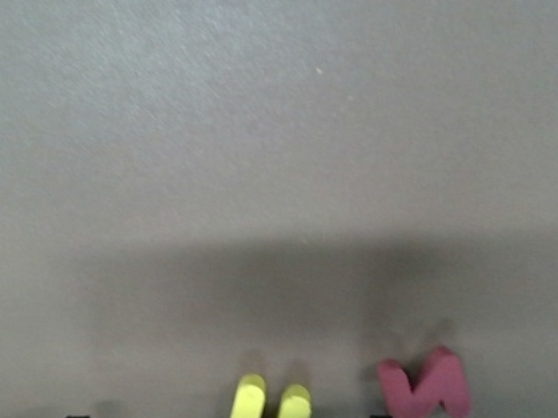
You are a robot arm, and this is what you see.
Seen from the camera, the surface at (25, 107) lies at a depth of 0.15 m.
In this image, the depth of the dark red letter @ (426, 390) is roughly 0.16 m.
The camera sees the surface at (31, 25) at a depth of 0.15 m.
